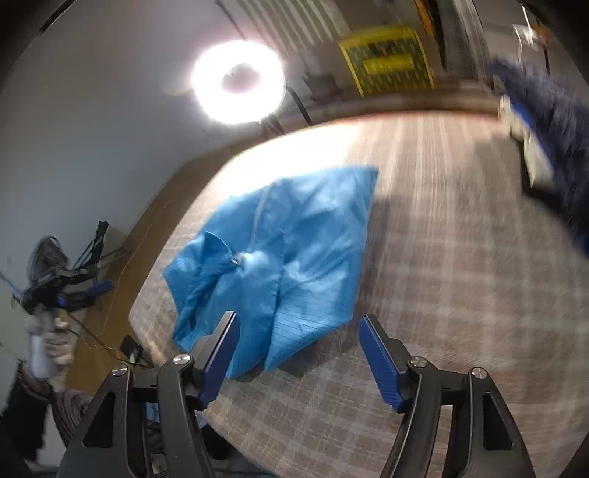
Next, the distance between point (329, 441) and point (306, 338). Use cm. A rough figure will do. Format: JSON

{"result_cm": 12}

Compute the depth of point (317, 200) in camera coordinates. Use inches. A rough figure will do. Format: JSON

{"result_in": 12}

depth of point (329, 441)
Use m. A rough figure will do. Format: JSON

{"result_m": 0.17}

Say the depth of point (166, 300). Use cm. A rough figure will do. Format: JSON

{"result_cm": 42}

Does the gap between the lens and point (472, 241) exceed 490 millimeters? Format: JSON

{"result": false}

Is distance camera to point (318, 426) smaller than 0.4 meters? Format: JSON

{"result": true}

